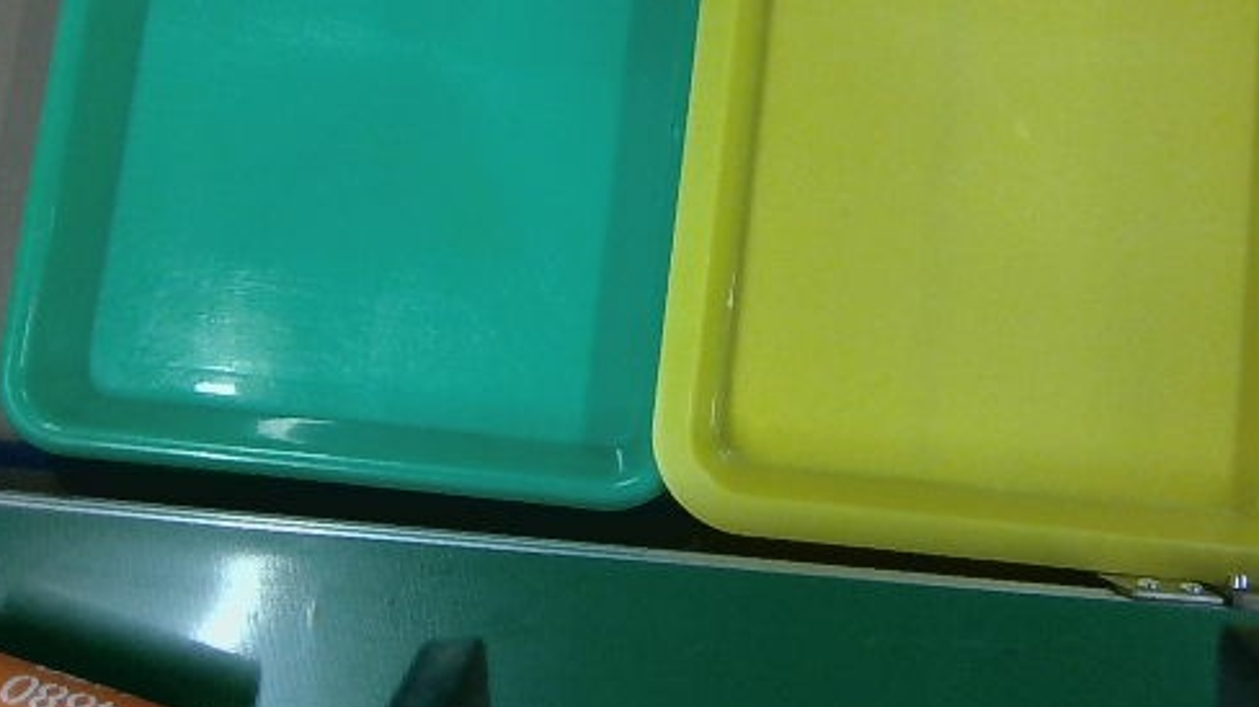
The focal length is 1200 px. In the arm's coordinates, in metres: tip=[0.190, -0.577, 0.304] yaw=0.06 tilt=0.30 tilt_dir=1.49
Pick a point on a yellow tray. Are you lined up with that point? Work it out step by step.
Yellow tray: pixel (1022, 267)
Spot straight below the gripper: (763, 528)
Offset right in the image ≈ 0.104 m
Offset up in the image ≈ 0.096 m
Image right, in the arm's axes = (cos(yaw), sin(yaw)) = (cos(0.06), sin(0.06)) = (0.998, 0.060)
Image up, in the arm's axes = (-sin(yaw), cos(yaw)) = (-0.060, 0.998)
Move = offset right × image right + offset up × image up = 0.104 × (0.998, 0.060) + 0.096 × (-0.060, 0.998) = (0.098, 0.102) m
Target = tip + move = (0.190, -0.577) + (0.098, 0.102) = (0.288, -0.475) m
Length of the move = √(0.098² + 0.102²) = 0.141 m
Lined up (within 0.02 m)? 0.141 ≥ 0.02, so no
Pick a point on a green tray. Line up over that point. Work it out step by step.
Green tray: pixel (346, 233)
Spot straight below the gripper: (763, 528)
Offset right in the image ≈ -0.157 m
Offset up in the image ≈ 0.114 m
Image right, in the arm's axes = (cos(yaw), sin(yaw)) = (cos(0.06), sin(0.06)) = (0.998, 0.060)
Image up, in the arm's axes = (-sin(yaw), cos(yaw)) = (-0.060, 0.998)
Move = offset right × image right + offset up × image up = -0.157 × (0.998, 0.060) + 0.114 × (-0.060, 0.998) = (-0.164, 0.104) m
Target = tip + move = (0.190, -0.577) + (-0.164, 0.104) = (0.026, -0.473) m
Length of the move = √((-0.164)² + 0.104²) = 0.194 m
Lined up already (within 0.02 m)? 0.194 ≥ 0.02, so no
